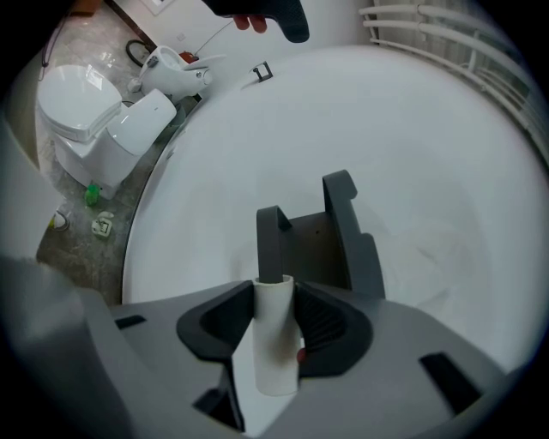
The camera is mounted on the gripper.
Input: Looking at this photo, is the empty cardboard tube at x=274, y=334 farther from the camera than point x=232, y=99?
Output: No.
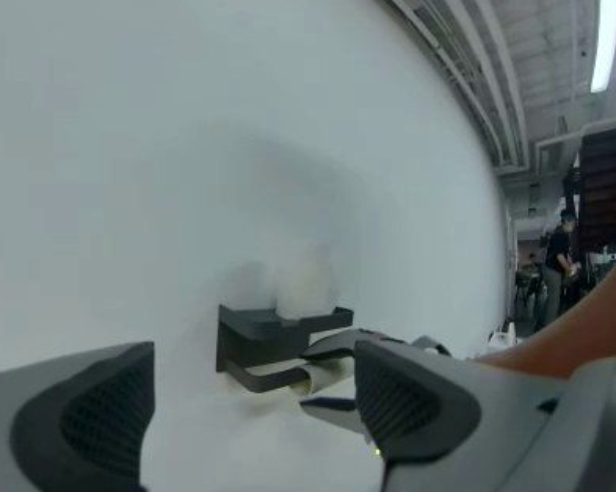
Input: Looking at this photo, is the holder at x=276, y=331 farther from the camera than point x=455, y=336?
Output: No.
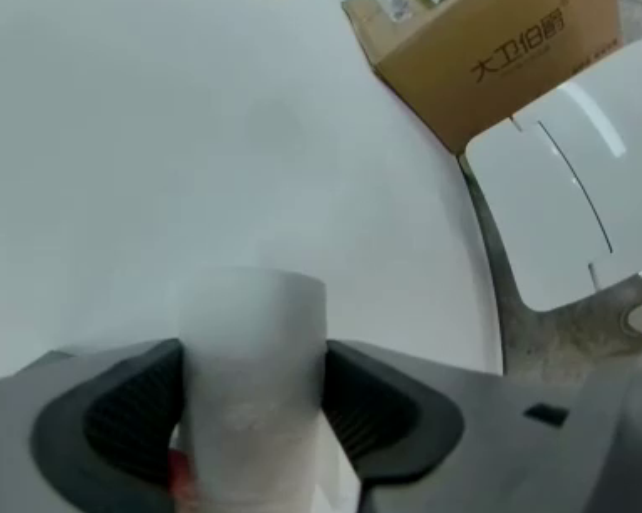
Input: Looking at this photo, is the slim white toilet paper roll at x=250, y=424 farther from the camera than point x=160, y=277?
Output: No.
